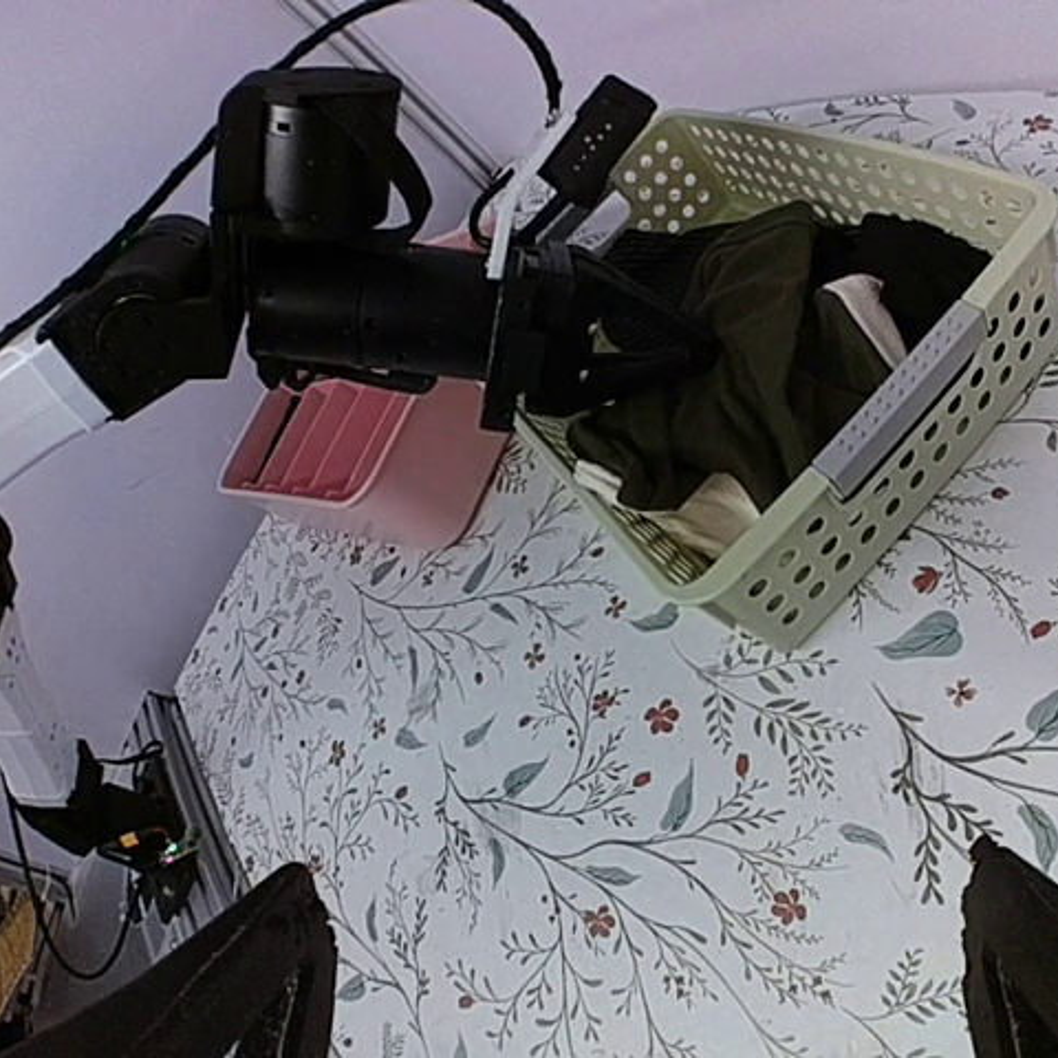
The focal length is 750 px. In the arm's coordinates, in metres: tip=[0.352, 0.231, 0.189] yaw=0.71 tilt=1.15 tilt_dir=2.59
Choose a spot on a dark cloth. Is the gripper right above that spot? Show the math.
Dark cloth: at (752, 419)
Where the gripper would land: (944, 929)
Error right in the image ≈ -0.022 m
Error up in the image ≈ 0.189 m
Image right, in the arm's axes = (cos(yaw), sin(yaw)) = (cos(0.71), sin(0.71)) = (0.758, 0.652)
Image up, in the arm's axes = (-sin(yaw), cos(yaw)) = (-0.652, 0.758)
Move = error right × image right + error up × image up = -0.022 × (0.758, 0.652) + 0.189 × (-0.652, 0.758) = (-0.140, 0.129) m
Goal = tip + move = (0.352, 0.231) + (-0.140, 0.129) = (0.212, 0.360) m
Length of the move = √((-0.140)² + 0.129²) = 0.190 m
Lined up (within 0.02 m)? 0.190 ≥ 0.02, so no
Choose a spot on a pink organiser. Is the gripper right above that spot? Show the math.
Pink organiser: at (415, 474)
Where the gripper would land: (944, 929)
Error right in the image ≈ -0.242 m
Error up in the image ≈ 0.270 m
Image right, in the arm's axes = (cos(yaw), sin(yaw)) = (cos(0.71), sin(0.71)) = (0.758, 0.652)
Image up, in the arm's axes = (-sin(yaw), cos(yaw)) = (-0.652, 0.758)
Move = error right × image right + error up × image up = -0.242 × (0.758, 0.652) + 0.270 × (-0.652, 0.758) = (-0.359, 0.047) m
Goal = tip + move = (0.352, 0.231) + (-0.359, 0.047) = (-0.007, 0.278) m
Length of the move = √((-0.359)² + 0.047²) = 0.362 m
Lined up (within 0.02 m)? 0.362 ≥ 0.02, so no
